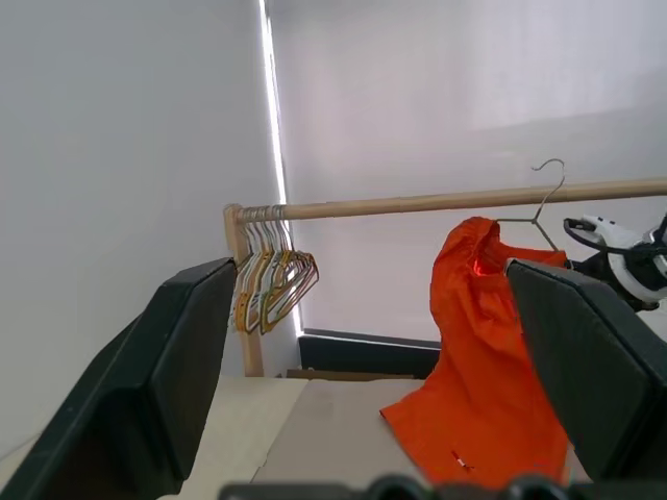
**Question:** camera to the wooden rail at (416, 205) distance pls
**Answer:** Roughly 0.682 m from the viewpoint.

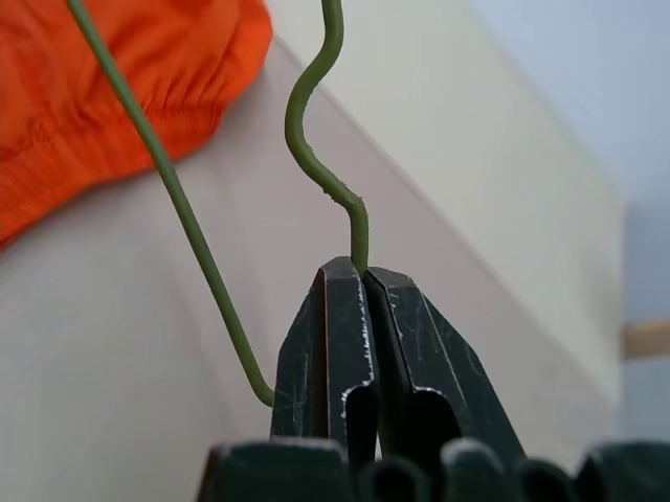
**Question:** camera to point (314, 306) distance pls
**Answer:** Roughly 0.074 m from the viewpoint.

